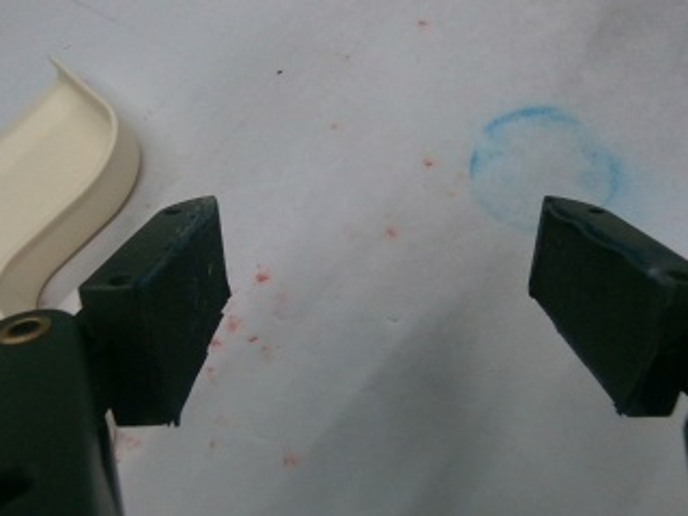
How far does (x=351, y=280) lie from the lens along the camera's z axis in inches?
5.87

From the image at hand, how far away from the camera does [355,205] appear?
0.161 metres

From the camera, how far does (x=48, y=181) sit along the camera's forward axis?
20.7cm

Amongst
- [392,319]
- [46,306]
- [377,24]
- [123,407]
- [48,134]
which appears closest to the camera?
[123,407]

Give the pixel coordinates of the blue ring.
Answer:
[545,166]

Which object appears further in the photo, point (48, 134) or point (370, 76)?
point (48, 134)

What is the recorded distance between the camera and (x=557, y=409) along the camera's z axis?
0.118 meters

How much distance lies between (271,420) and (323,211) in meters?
0.070

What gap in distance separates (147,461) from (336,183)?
0.107 metres

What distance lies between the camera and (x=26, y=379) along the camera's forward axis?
0.207ft

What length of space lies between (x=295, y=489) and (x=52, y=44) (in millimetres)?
269

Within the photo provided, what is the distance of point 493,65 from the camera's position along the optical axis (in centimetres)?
17.3

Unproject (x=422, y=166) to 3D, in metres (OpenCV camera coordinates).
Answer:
(0.027, -0.032, 0.161)

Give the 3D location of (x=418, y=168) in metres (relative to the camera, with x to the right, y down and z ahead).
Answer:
(0.026, -0.031, 0.161)

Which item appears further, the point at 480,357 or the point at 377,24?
the point at 377,24

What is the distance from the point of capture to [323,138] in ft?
0.585

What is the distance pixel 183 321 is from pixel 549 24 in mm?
171

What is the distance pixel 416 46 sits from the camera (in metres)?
0.187

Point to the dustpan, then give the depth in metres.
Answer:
(18, 203), 0.206 metres
